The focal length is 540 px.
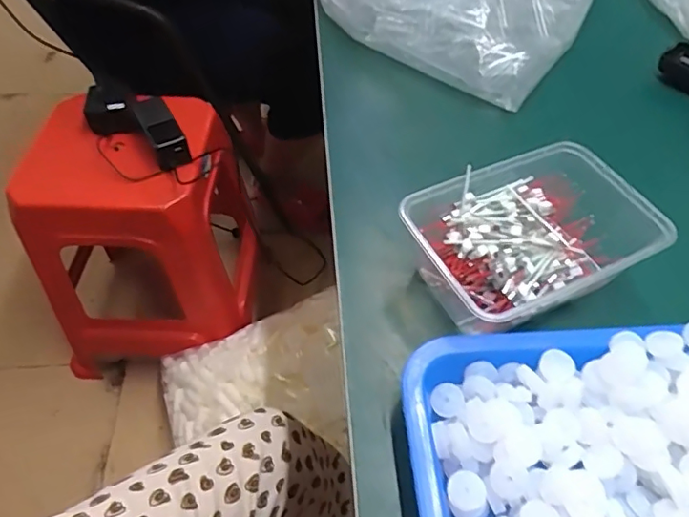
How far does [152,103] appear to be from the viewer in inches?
40.28

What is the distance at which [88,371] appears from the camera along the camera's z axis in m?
1.204

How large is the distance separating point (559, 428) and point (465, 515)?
0.248 feet

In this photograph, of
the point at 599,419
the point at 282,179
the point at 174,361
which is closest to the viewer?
the point at 599,419

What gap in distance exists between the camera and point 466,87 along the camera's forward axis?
1.937 feet

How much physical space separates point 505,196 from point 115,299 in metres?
1.271

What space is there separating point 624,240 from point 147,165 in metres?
0.764

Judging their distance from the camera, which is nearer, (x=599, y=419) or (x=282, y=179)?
(x=599, y=419)

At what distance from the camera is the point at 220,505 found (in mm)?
514

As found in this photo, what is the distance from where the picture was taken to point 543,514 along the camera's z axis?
0.289m

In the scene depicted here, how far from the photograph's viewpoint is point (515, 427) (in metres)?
0.313

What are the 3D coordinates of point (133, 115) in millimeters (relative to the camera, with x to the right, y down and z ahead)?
(-381, -257, 977)

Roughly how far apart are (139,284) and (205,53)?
2.030 feet

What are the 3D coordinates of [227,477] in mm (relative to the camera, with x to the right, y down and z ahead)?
(-117, 219, 535)

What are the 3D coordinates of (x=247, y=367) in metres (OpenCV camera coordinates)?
(-0.172, 0.195, 0.956)

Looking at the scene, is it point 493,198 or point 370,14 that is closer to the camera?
point 493,198

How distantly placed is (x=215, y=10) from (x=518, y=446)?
3.283 ft

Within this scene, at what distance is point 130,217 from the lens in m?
0.873

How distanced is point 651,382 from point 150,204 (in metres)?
0.757

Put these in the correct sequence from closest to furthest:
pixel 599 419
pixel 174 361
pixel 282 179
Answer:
pixel 599 419 → pixel 174 361 → pixel 282 179

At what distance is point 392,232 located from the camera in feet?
1.526

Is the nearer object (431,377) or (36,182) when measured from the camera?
(431,377)

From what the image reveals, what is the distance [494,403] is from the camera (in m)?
0.319
